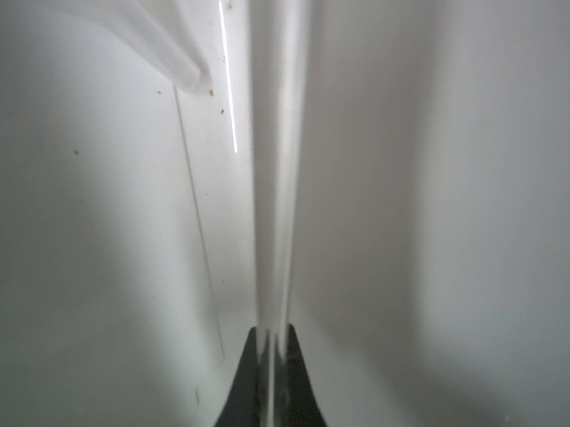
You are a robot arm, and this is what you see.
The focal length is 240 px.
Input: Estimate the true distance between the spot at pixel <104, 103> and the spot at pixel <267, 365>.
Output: Approximately 0.10 meters
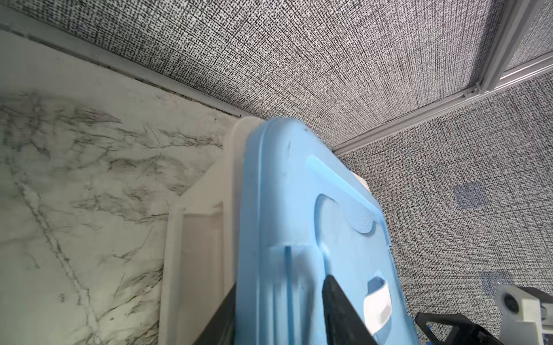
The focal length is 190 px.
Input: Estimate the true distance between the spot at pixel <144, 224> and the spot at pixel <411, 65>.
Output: Approximately 0.58 meters
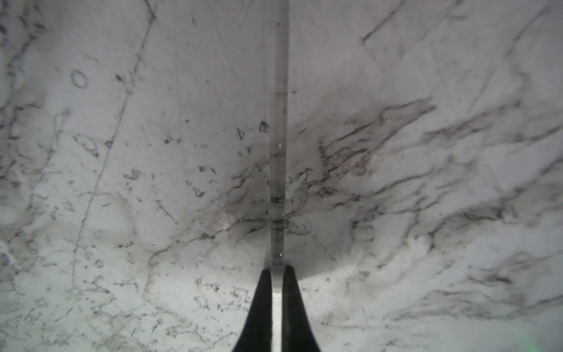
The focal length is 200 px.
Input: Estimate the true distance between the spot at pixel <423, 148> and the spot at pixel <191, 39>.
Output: Approximately 0.09 meters
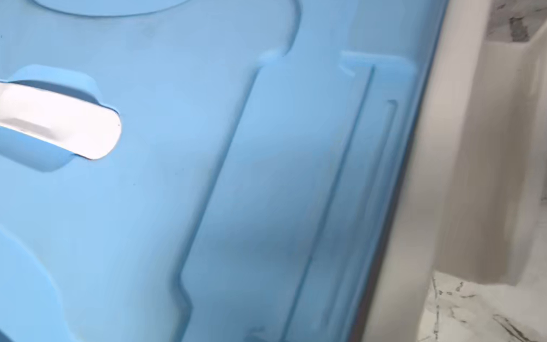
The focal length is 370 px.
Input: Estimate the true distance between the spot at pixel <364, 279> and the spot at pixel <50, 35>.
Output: Approximately 0.20 meters
